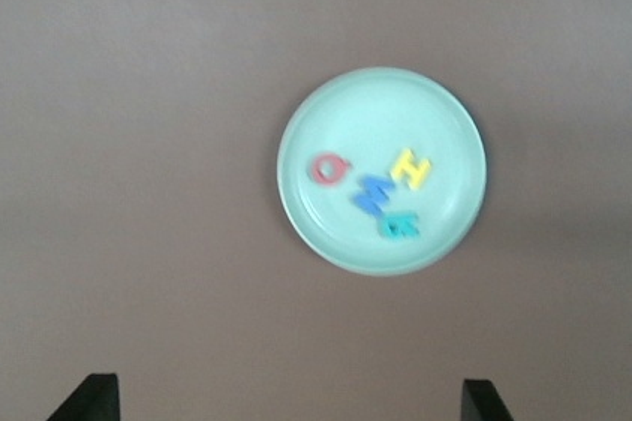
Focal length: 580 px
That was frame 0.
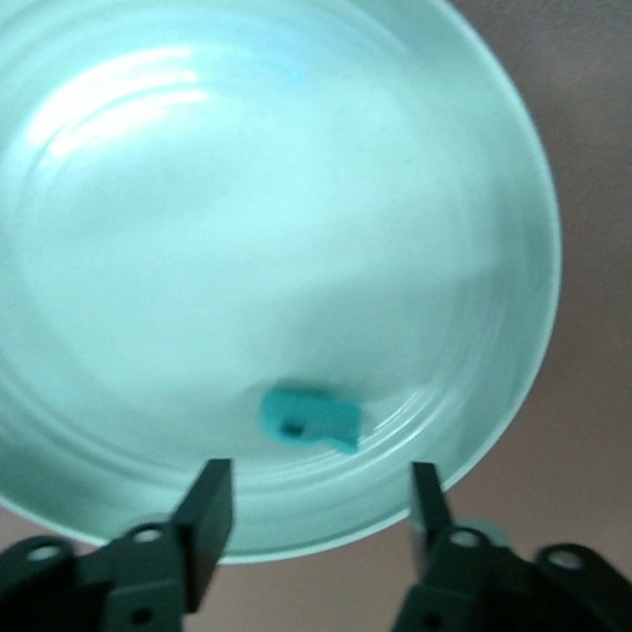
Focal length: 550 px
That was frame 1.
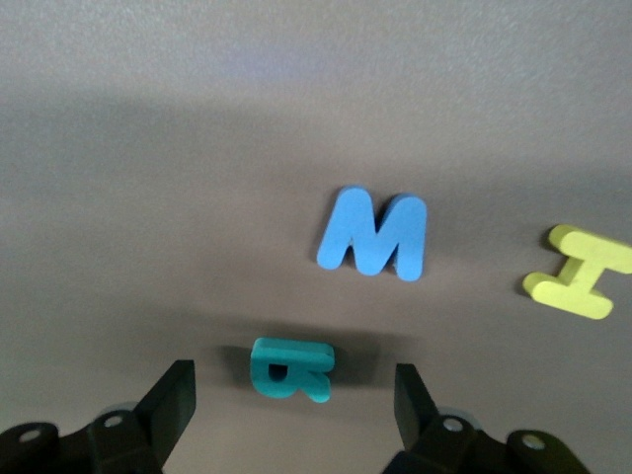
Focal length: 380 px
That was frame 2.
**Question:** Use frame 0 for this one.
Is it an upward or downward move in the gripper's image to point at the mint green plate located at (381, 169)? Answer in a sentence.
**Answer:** Nudge it up.

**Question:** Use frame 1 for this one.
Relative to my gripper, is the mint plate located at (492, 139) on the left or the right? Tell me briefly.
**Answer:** Right, no doubt.

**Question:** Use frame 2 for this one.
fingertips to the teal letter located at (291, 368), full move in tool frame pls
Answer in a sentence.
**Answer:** Move the gripper 1 millimeter to the left, 11 millimeters up and 7 millimeters back.

